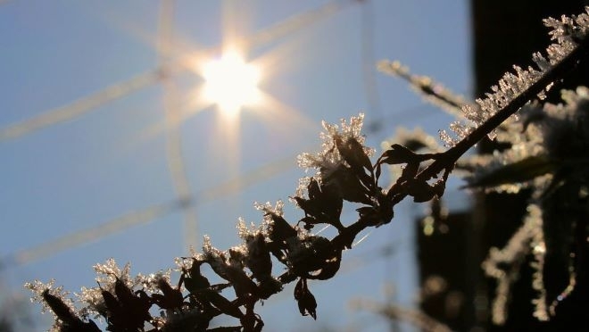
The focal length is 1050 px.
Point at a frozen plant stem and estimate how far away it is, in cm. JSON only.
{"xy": [506, 112], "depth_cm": 21.7}
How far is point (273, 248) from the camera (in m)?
0.233
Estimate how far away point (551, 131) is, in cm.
18.5
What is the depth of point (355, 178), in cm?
23.0
